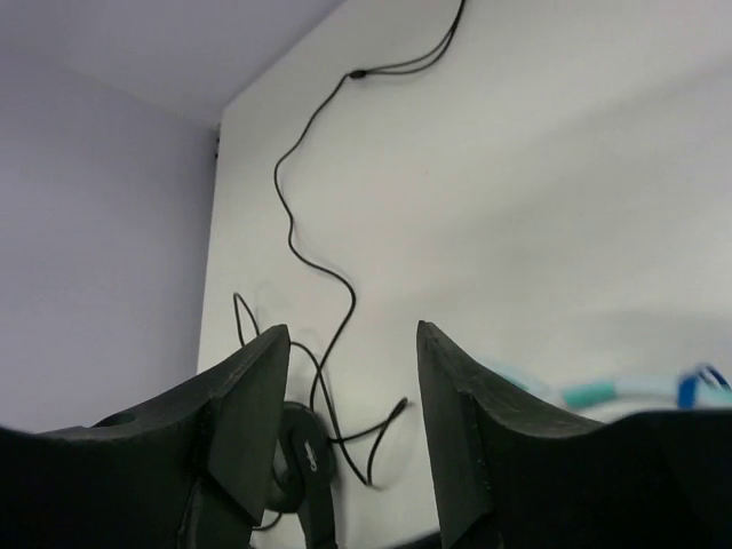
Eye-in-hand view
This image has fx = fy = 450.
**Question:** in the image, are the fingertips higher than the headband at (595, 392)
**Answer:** yes

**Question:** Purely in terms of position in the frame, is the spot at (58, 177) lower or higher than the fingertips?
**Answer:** higher

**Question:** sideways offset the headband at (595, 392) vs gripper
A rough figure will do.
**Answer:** 0.13 m to the right

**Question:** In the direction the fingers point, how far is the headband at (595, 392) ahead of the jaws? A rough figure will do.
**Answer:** 0.03 m

